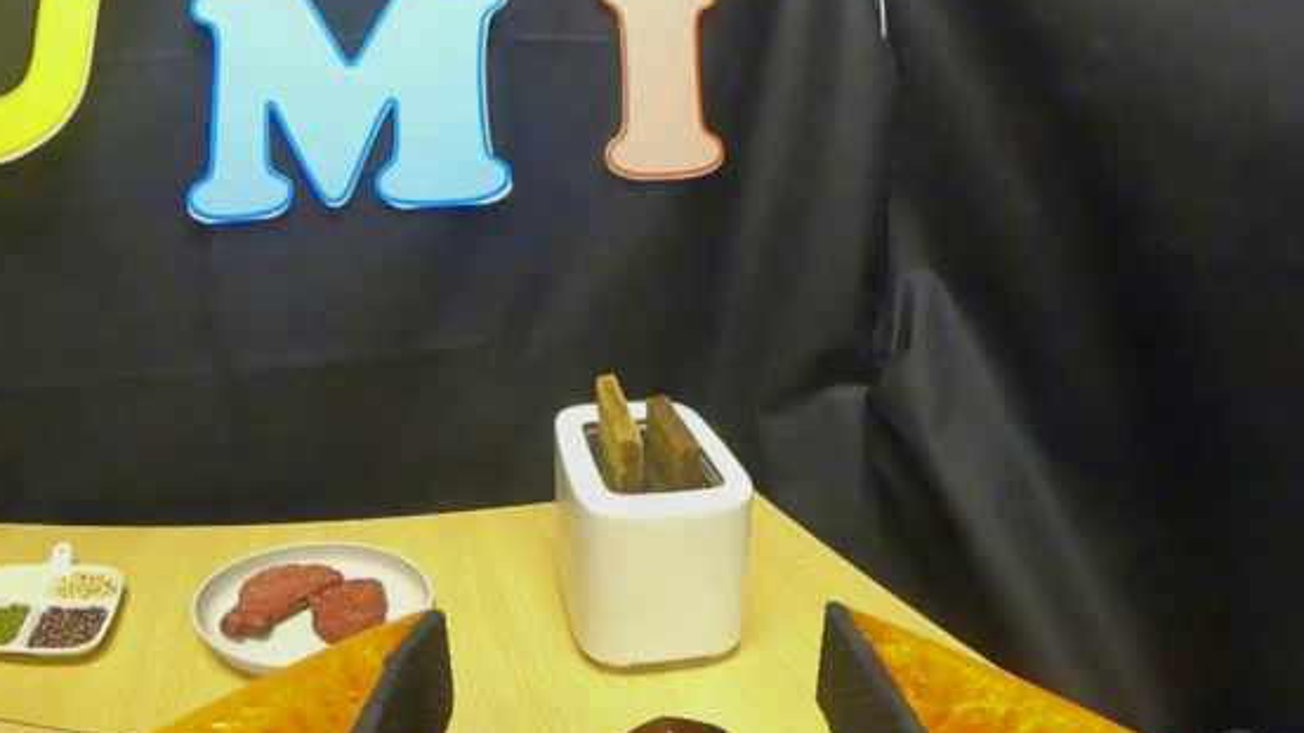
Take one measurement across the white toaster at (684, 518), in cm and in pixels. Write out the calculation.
Real size ~ 12.4 cm
Opposite edges: (560, 525), (753, 515)
Apparent size = sqrt((753 - 560)**2 + (525 - 515)**2) = 193 px
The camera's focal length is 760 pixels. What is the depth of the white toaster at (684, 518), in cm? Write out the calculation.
Distance = focal length * real size / apparent size = 760 * 12.4 / 193 = 48.8 cm
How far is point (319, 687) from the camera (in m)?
0.10
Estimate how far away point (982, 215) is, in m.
0.87
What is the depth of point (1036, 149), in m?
0.79
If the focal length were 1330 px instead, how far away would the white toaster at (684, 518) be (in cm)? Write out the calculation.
Distance = focal length * real size / apparent size = 1330 * 12.4 / 193 = 85.5 cm
